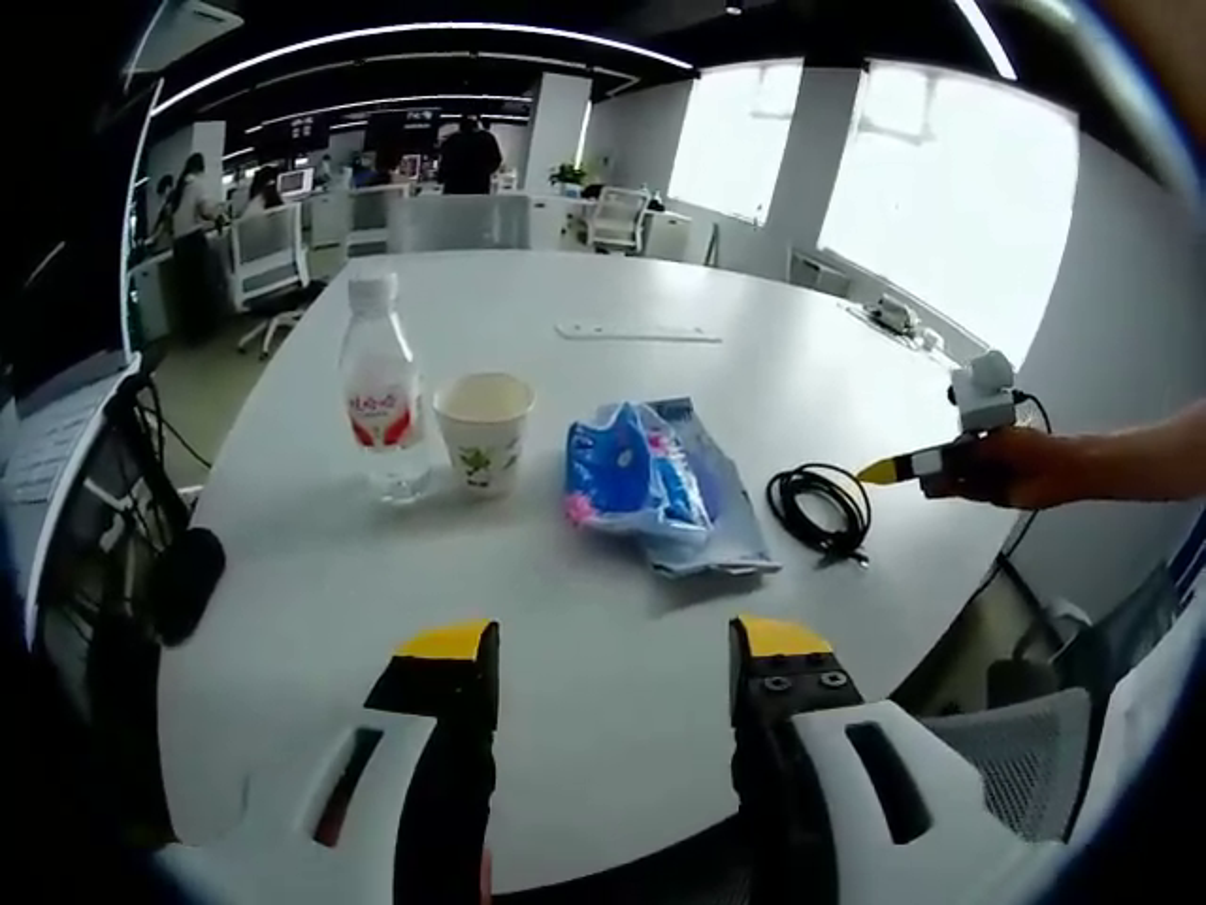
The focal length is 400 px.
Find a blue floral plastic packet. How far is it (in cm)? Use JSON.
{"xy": [630, 479], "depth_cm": 30.8}
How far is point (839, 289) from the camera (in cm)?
224.9
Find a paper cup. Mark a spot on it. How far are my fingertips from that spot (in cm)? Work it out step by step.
Where the fingertips would meet: pixel (607, 603), depth ≈ 12.4 cm
Paper cup: pixel (483, 410), depth ≈ 30.2 cm
Ahead = object depth - fingertip depth = 30.2 - 12.4 = 17.8 cm
Right of the fingertips ≈ -10.1 cm
Down from the fingertips ≈ -8.2 cm
Total distance = √(ahead² + right² + down²) = √(17.8² + (-10.1)² + (-8.2)²) = 22.0 cm
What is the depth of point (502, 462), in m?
0.283
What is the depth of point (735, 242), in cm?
327.4
